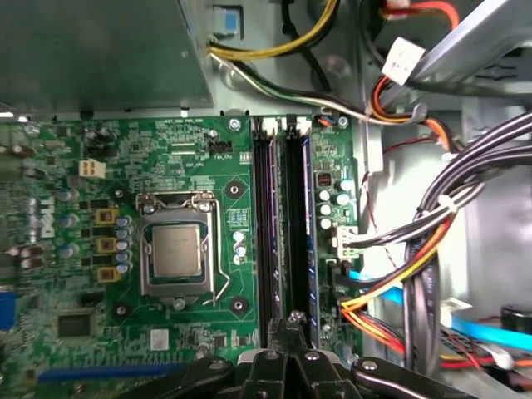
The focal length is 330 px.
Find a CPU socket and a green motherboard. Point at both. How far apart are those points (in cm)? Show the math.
CPU socket: at (177, 250), depth: about 20.8 cm
Green motherboard: at (57, 333), depth: about 20.7 cm
Offset across the image: about 9.3 cm
Depth offset = 20.8 - 20.7 = 0.1 cm
Total distance = sqrt(offset across the image^2 + depth offset^2) = sqrt(9.3^2 + 0.1^2) = 9.3 cm
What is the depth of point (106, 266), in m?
0.210
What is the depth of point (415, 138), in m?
0.238
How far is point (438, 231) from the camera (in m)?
0.168
